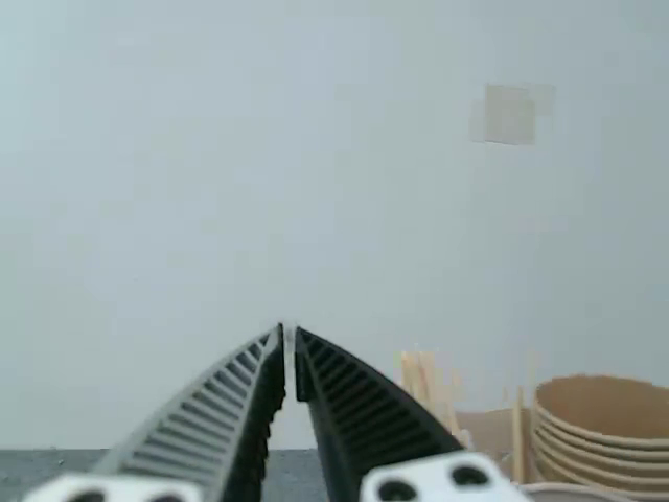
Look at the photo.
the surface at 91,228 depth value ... 0.527 m
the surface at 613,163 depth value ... 0.512 m
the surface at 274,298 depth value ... 0.535 m
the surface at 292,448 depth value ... 0.541 m
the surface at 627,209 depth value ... 0.520 m
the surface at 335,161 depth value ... 0.511 m
